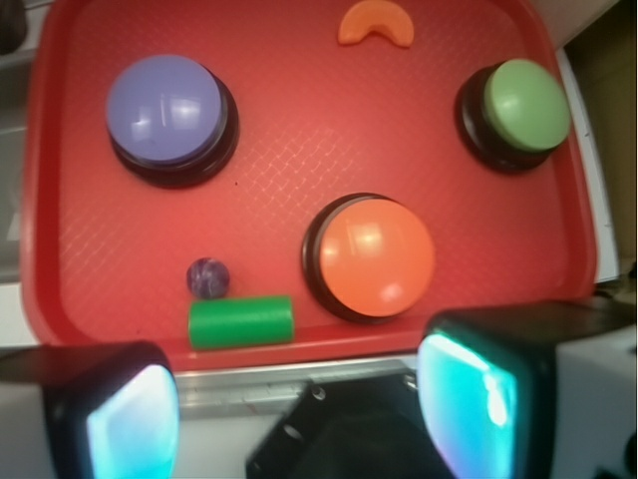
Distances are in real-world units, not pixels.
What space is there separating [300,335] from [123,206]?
14.8cm

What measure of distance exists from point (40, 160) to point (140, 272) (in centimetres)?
10.1

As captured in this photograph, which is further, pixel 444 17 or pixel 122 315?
pixel 444 17

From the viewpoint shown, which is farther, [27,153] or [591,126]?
[591,126]

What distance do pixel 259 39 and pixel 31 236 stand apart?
0.691ft

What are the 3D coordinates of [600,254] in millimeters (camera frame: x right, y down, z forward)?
(251, 9, 256)

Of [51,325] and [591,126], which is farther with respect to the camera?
[591,126]

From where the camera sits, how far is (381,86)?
0.812 feet

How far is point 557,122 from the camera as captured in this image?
232 mm

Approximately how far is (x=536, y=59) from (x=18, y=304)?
0.449 metres

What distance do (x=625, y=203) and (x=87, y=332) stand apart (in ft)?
1.429

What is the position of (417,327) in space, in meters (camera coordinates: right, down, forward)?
(0.077, 0.056, 0.220)

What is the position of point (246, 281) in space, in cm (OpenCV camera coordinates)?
(-3.8, 2.5, 22.1)

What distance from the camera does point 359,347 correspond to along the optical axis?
0.695 feet

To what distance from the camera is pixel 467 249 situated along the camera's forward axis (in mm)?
239

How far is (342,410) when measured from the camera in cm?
19.4

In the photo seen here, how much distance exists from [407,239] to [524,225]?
0.386 ft

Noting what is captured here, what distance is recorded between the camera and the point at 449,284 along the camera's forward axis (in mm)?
235

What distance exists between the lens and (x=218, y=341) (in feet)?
0.642

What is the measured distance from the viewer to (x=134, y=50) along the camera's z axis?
0.233 m

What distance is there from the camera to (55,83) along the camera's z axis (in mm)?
218
